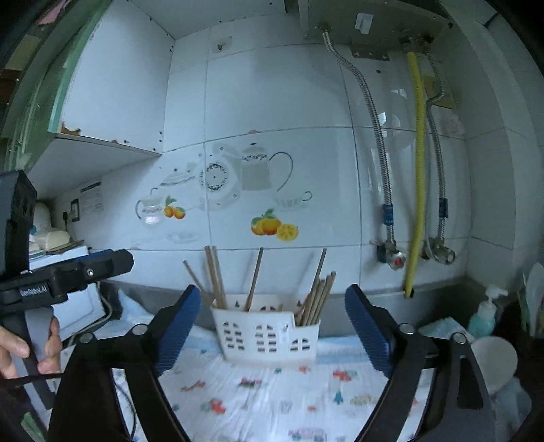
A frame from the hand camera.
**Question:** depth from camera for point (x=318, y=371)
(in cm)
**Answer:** 33.1 cm

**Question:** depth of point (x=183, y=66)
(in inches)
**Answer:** 16.0 in

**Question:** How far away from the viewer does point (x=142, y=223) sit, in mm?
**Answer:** 491 mm

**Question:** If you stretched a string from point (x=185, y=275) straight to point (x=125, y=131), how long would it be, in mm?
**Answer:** 372 mm

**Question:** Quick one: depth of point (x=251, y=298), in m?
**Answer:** 0.385 m

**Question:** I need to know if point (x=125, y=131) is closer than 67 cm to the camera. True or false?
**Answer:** true

